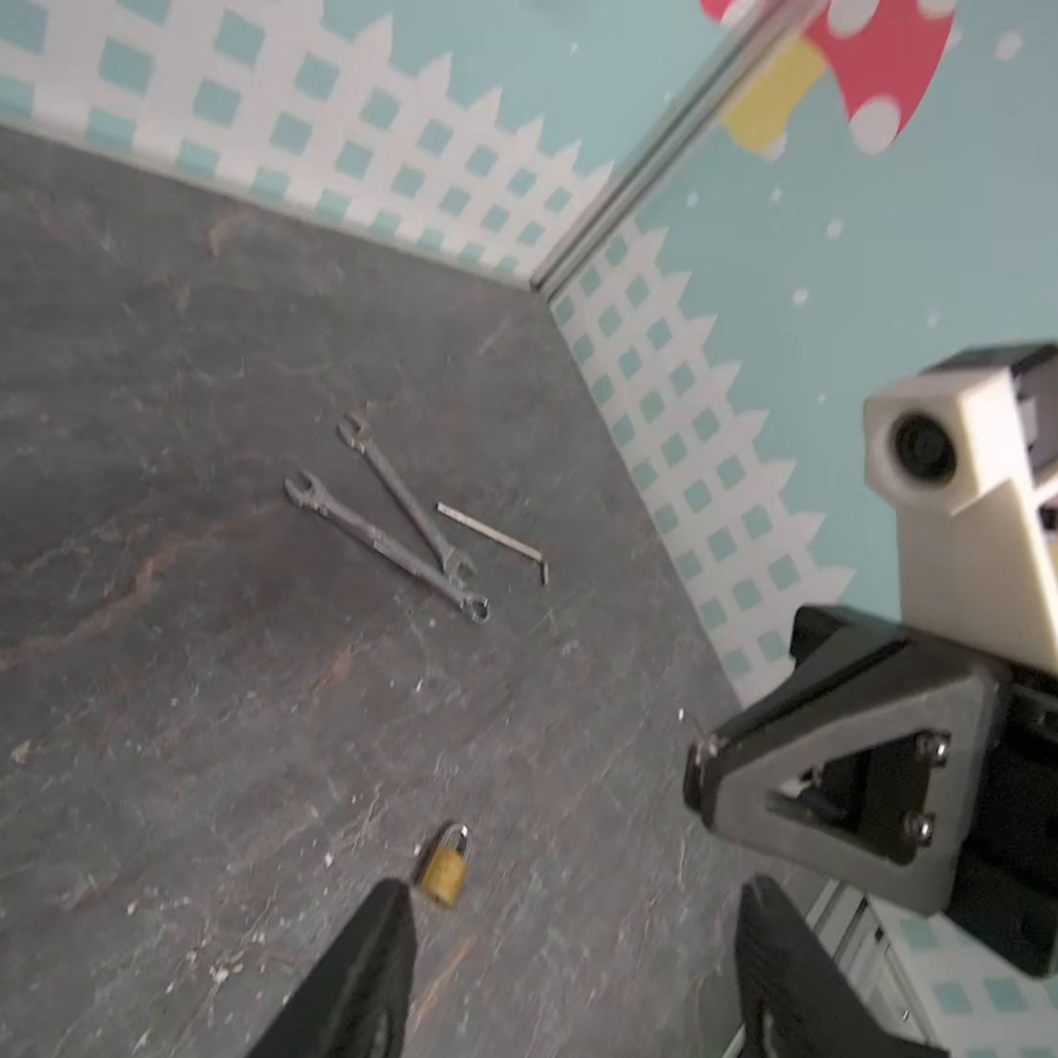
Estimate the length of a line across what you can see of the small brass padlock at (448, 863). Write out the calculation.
True span: about 4.5 cm
Edges: (434, 900), (463, 826)
Apparent span = sqrt((463 - 434)^2 + (900 - 826)^2) = 79 px
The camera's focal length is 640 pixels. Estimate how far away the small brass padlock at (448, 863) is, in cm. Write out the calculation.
Depth = focal length * true span / apparent span = 640 * 4.5 / 79 = 36.5 cm
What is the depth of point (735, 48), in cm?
66.1
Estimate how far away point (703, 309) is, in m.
0.73
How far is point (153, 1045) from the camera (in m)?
0.26
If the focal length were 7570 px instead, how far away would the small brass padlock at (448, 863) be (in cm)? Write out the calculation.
Depth = focal length * true span / apparent span = 7570 * 4.5 / 79 = 431.2 cm
